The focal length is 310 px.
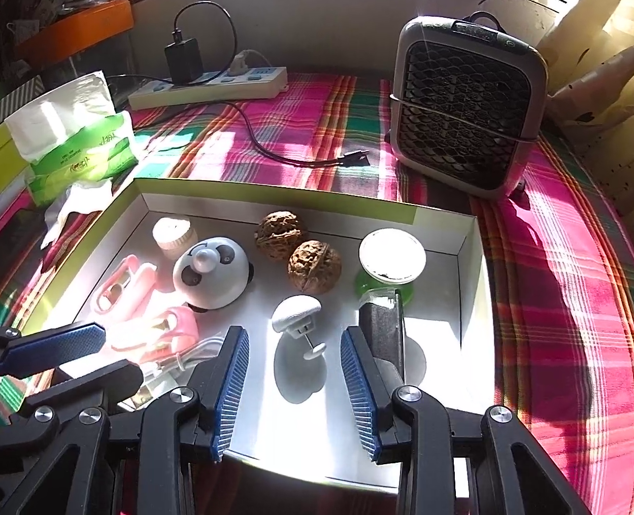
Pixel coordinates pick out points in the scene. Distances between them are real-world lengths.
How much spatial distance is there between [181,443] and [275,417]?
7.9cm

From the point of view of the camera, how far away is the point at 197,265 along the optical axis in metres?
0.165

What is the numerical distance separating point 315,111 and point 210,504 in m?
0.375

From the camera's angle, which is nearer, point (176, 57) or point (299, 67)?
point (176, 57)

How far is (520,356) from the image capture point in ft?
0.483

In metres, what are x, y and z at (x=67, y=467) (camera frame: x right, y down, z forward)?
(-0.057, 0.050, 0.043)

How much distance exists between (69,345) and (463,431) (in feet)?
0.513

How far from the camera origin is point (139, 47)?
481 mm

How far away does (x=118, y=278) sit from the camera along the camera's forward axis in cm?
16.5

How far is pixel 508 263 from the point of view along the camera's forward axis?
7.48 inches

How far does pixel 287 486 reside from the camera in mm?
113

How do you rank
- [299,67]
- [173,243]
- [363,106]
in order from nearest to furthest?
[173,243] → [363,106] → [299,67]

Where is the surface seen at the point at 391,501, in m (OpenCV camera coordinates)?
(0.036, 0.109, 0.106)

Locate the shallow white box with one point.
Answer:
[467,282]

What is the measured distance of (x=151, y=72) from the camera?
526mm

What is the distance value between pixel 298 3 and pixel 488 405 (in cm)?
58.3

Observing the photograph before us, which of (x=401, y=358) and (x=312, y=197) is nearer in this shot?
(x=401, y=358)

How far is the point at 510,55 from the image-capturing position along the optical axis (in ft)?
0.465
